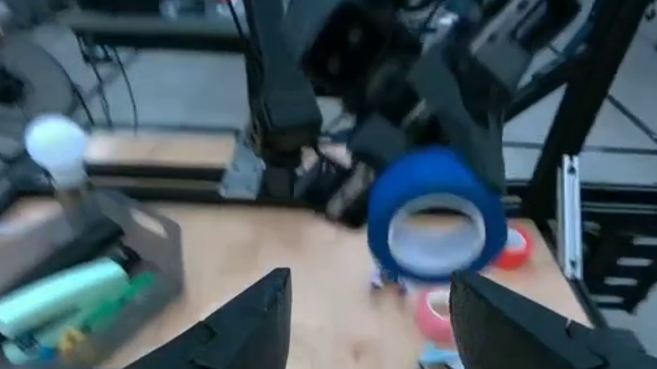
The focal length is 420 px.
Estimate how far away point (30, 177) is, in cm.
58.7
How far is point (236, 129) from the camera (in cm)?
239.0
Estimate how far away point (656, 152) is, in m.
2.439
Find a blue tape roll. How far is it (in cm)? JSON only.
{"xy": [427, 182], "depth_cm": 16.9}
